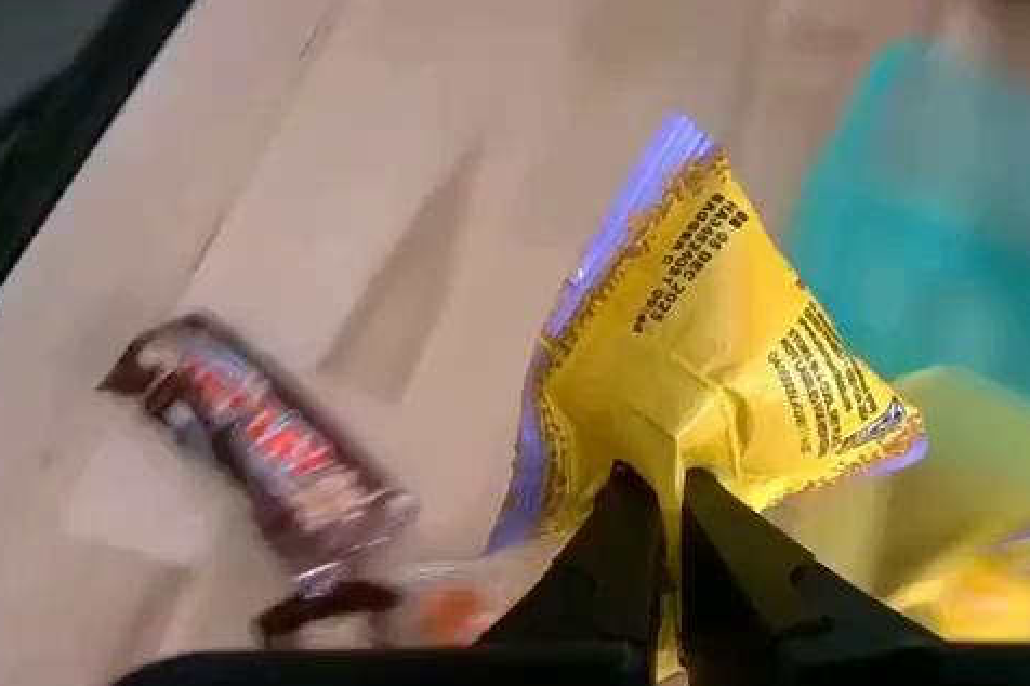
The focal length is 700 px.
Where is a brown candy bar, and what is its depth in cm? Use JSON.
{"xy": [329, 507], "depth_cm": 20.8}
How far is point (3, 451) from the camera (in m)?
0.213
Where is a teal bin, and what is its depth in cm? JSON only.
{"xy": [1018, 249], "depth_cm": 32.9}
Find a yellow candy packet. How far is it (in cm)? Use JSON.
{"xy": [695, 373], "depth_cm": 9.9}
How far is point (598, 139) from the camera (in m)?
0.297
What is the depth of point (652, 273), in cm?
10.2
